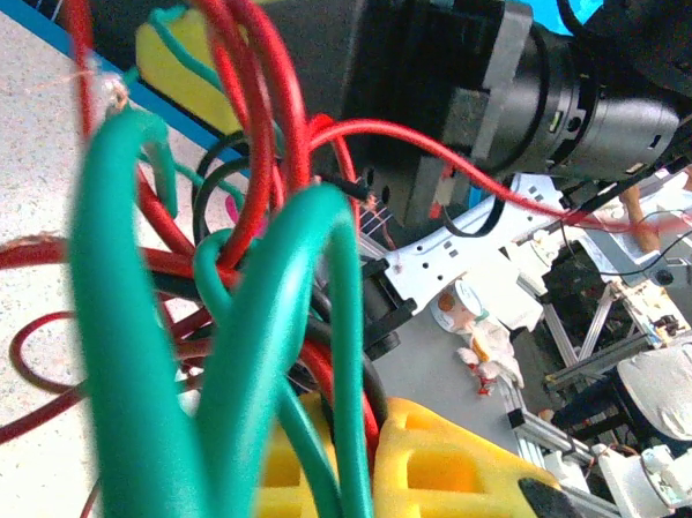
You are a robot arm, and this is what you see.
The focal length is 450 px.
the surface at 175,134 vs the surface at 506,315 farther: the surface at 506,315
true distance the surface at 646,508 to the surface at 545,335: 3068 mm
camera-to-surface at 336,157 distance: 147 mm
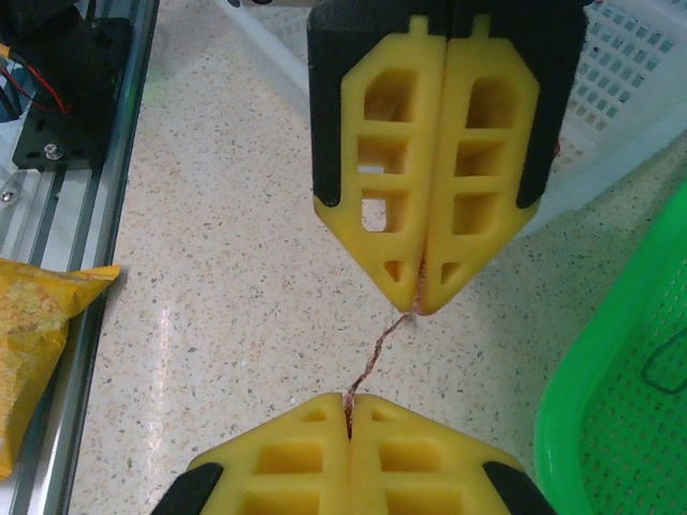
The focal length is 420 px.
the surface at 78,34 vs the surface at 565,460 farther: the surface at 78,34
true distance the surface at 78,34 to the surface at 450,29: 380 mm
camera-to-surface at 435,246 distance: 95 mm
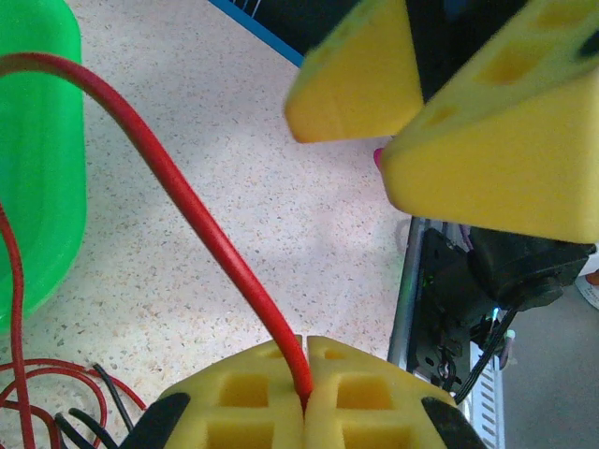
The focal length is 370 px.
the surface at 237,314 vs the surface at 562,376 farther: the surface at 562,376
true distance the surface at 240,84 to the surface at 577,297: 624 mm
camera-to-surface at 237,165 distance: 377 mm
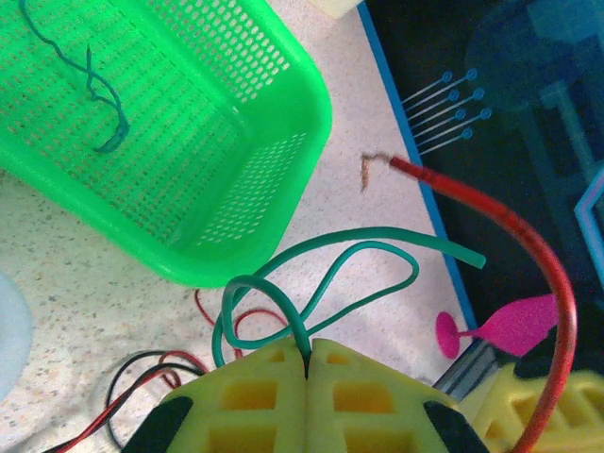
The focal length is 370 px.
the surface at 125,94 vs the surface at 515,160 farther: the surface at 515,160
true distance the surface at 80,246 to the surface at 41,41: 166 mm
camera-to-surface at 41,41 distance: 286 mm
